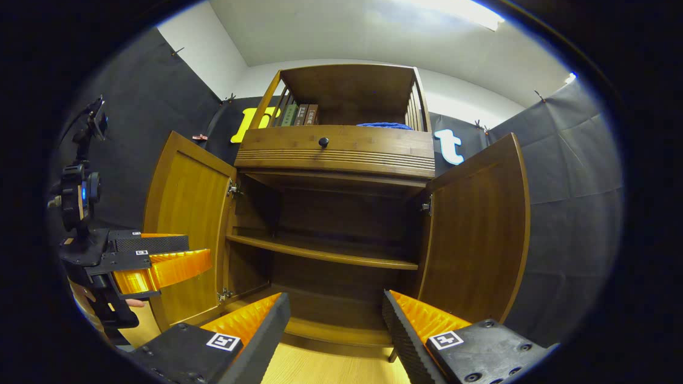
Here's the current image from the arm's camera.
camera-to-spot at pixel (474, 298) distance: 0.179m
camera-to-spot at pixel (334, 62) distance: 1.743m
the spot at pixel (438, 293) or the spot at pixel (380, 78) nearer camera: the spot at pixel (438, 293)
